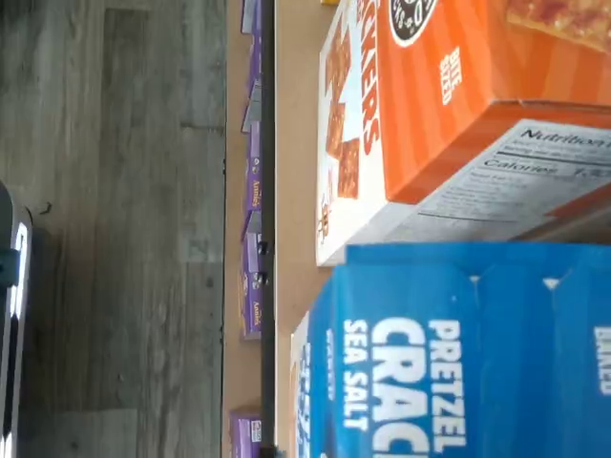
Tell me the distance between the camera and the spot at pixel 223,21. Use centimeters. Return JSON.

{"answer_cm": 116.3}

Is it more than 30cm from the camera to the spot at pixel 490,192? Return JSON.

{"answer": false}

Which is closer to where the photo was taken from, the spot at pixel 225,52 or the spot at pixel 578,128? Return JSON.

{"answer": "spot at pixel 578,128"}

how far is it the spot at pixel 198,335 to the spot at pixel 25,262
Use centimeters. Return JSON.

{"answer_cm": 35.9}

Is the camera more than 39cm away from the spot at pixel 25,262? Return JSON.

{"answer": true}

How far back from the lens is the spot at pixel 584,61 (centimeters)? Return JSON.

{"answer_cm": 13.8}

